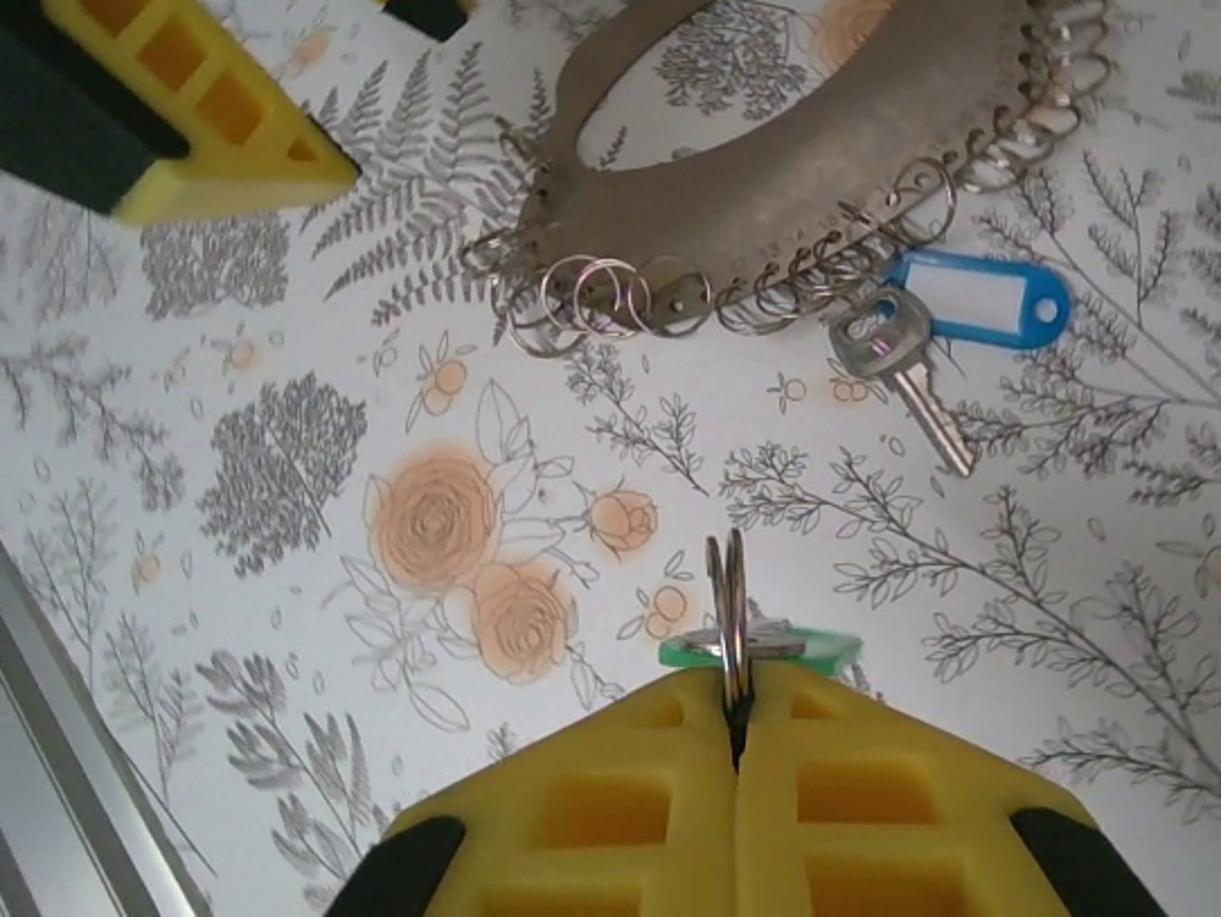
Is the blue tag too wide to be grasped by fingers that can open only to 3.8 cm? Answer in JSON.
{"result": false}
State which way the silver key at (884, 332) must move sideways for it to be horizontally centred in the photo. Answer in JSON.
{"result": "left"}
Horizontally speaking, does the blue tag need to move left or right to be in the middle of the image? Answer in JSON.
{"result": "left"}
